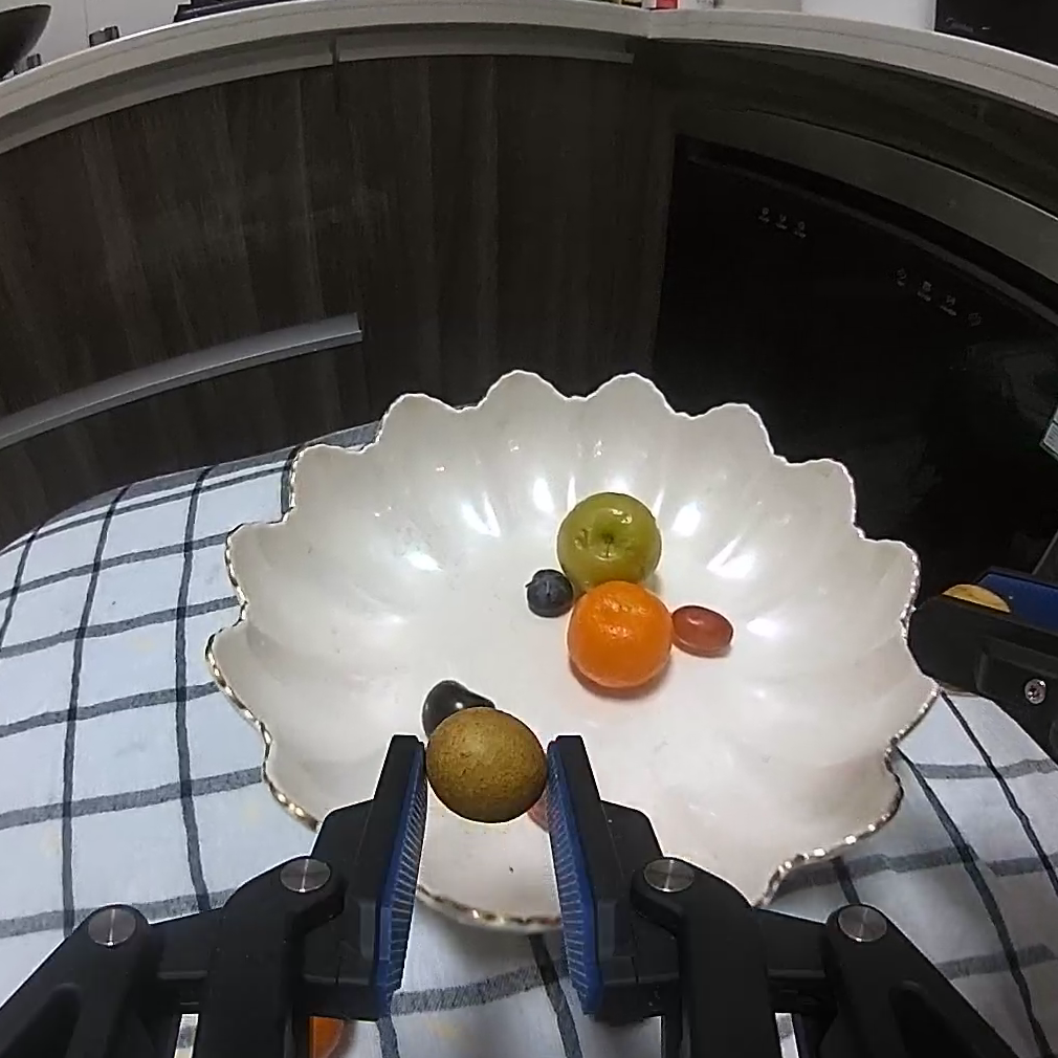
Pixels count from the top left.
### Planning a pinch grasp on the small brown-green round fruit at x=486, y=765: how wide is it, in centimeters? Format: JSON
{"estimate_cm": 2.2}

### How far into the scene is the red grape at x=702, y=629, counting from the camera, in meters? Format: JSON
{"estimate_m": 0.271}

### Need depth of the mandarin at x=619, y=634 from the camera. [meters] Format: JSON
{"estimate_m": 0.249}

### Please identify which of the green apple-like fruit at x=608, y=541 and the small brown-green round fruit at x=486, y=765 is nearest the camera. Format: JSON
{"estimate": "small brown-green round fruit"}

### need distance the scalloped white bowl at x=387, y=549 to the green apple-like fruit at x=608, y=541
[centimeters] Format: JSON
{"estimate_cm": 10.9}

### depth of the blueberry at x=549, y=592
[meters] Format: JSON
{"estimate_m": 0.293}

